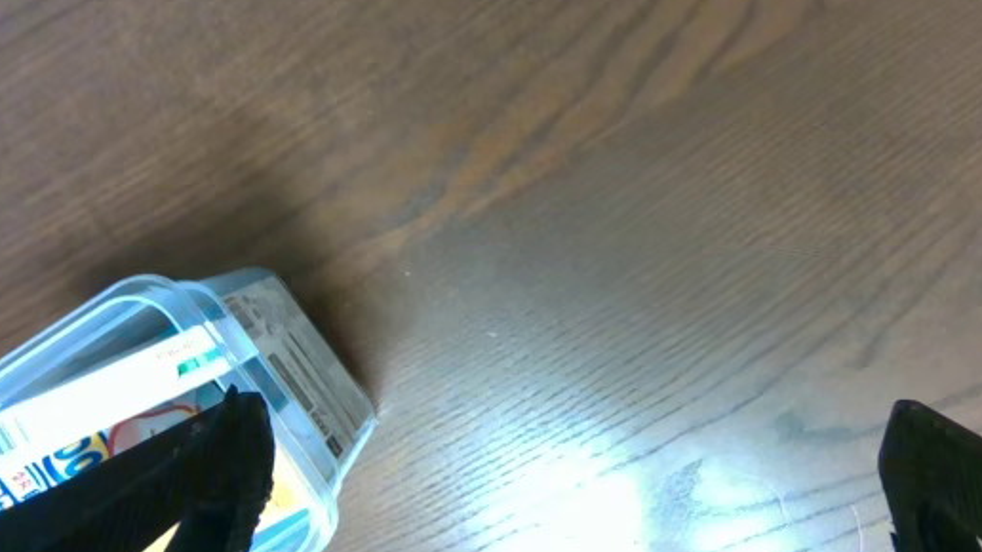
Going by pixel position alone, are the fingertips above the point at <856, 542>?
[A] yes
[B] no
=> A
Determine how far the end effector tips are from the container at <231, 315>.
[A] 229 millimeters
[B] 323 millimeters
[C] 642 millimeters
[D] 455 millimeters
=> A
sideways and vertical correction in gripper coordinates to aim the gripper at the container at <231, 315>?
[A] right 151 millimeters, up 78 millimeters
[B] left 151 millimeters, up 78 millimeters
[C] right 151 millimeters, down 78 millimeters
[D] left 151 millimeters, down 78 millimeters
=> D
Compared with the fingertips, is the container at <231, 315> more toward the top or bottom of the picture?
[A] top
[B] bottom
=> A
